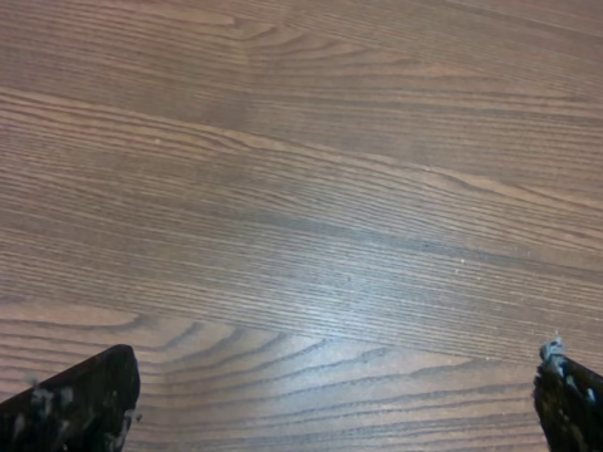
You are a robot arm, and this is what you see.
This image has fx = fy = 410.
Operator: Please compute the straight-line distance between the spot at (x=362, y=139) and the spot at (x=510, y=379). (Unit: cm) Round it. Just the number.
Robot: 24
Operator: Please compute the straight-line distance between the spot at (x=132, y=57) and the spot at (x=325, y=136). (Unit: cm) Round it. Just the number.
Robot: 18
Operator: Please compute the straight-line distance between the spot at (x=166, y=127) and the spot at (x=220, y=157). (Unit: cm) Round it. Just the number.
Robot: 5
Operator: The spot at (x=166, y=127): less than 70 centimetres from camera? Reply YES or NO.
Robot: YES
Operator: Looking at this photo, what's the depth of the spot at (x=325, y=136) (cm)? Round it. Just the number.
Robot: 36
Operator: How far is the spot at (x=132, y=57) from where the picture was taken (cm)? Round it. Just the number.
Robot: 38
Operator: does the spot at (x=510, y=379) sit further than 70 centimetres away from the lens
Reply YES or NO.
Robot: NO
